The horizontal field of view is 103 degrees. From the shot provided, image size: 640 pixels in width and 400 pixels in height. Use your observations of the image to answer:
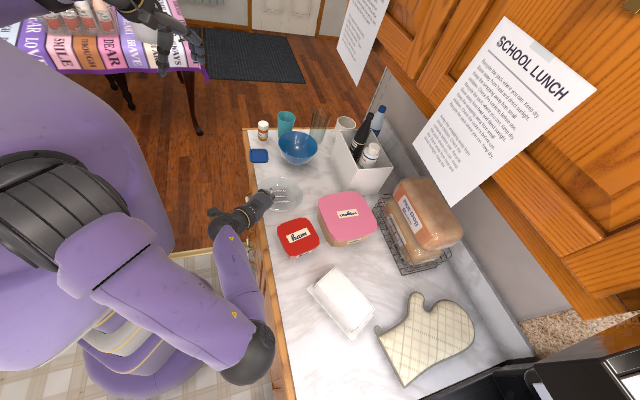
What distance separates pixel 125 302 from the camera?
11.79 inches

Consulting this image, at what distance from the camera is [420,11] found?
0.491 m

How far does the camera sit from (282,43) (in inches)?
140.10

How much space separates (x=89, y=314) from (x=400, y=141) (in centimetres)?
108.4

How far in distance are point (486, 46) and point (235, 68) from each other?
311.8 centimetres

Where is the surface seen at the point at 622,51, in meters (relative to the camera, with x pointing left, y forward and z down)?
(-0.296, 0.250, -0.146)

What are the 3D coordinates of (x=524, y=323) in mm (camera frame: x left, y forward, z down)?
(-542, 675, 327)

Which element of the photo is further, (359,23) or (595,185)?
(359,23)

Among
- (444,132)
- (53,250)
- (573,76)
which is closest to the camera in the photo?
(53,250)

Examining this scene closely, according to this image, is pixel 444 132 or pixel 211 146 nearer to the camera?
pixel 444 132

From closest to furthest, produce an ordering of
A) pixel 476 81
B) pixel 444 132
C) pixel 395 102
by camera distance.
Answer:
1. pixel 476 81
2. pixel 444 132
3. pixel 395 102

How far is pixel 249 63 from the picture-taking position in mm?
3064

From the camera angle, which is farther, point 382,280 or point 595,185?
point 382,280

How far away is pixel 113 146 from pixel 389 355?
0.723 metres

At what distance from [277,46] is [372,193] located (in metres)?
3.334

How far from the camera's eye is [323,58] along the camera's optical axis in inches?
140.56

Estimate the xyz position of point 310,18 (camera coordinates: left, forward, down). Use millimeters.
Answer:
(137, 3686, -2627)

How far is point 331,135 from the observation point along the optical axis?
1144 mm

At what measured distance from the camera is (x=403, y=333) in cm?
67.5

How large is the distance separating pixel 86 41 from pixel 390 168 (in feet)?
6.014

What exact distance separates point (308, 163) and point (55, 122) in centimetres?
75.1

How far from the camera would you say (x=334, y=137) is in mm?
1101

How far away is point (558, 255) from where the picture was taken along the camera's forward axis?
31.6 centimetres
